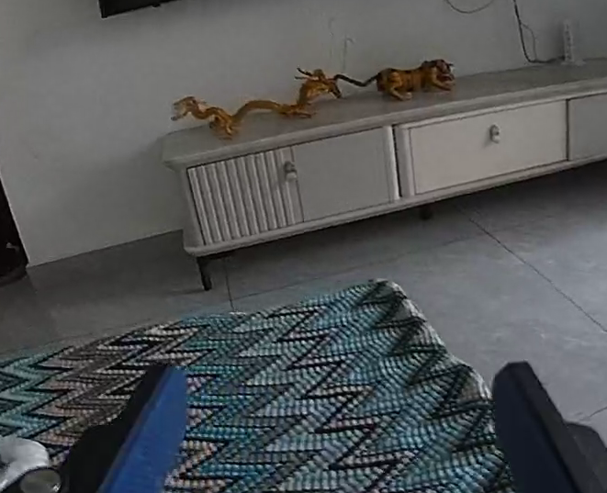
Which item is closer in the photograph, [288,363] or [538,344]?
[288,363]

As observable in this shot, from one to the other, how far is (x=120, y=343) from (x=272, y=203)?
1.023 metres

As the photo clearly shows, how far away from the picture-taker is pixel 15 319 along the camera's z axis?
1.648m

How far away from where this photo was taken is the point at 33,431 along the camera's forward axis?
46.7 cm

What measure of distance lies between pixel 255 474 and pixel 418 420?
0.425ft

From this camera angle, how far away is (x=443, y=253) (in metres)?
1.592

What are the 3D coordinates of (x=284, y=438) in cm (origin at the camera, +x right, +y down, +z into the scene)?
(-1.6, 15.1, 42.7)

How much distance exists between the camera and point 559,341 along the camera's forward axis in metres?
1.154

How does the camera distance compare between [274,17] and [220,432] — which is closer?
[220,432]

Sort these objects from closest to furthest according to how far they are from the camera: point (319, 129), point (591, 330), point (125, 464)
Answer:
point (125, 464), point (591, 330), point (319, 129)

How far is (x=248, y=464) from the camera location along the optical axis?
40.7cm

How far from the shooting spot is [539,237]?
1580mm

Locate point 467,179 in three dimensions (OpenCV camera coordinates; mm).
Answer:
(504, -204, 1677)

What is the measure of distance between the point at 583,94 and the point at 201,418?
1.659 m

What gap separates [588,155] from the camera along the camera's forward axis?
5.674ft

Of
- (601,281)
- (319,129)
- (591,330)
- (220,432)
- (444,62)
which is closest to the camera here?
(220,432)

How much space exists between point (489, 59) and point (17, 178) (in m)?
1.661

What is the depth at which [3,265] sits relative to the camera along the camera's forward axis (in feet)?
6.312

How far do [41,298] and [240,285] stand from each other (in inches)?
27.87

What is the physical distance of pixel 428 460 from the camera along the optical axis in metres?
0.375

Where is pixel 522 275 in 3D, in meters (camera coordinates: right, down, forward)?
(0.578, 0.082, 1.414)

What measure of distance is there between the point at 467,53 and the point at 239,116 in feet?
2.706

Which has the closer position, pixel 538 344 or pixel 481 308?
pixel 538 344
